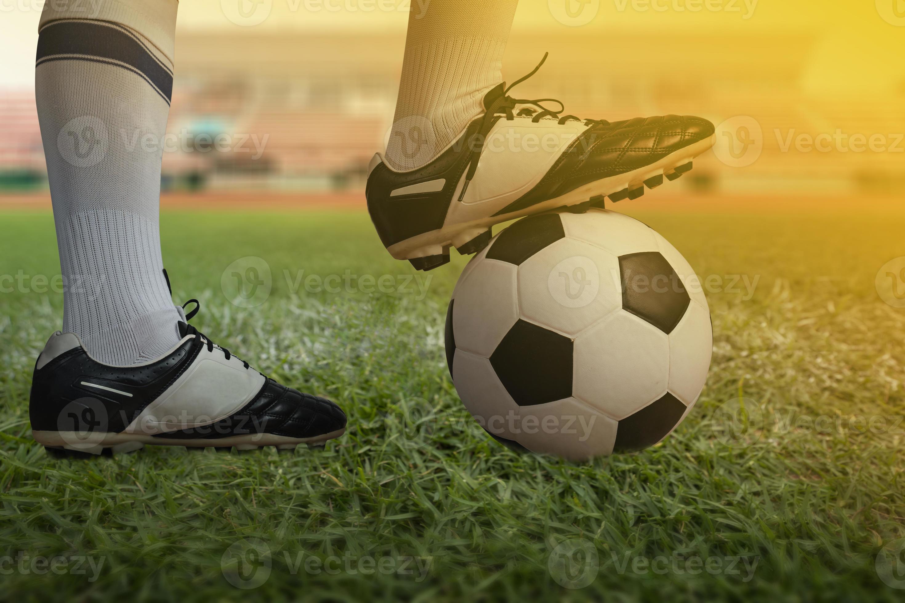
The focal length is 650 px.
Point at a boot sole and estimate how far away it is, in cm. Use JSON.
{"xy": [572, 200], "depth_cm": 55.6}
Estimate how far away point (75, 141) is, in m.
0.48
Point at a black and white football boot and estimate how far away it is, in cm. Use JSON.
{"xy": [522, 173], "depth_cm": 55.2}
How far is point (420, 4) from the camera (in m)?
0.58
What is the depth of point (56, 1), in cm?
47.9
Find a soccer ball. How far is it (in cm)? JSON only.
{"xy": [578, 335], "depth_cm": 48.7}
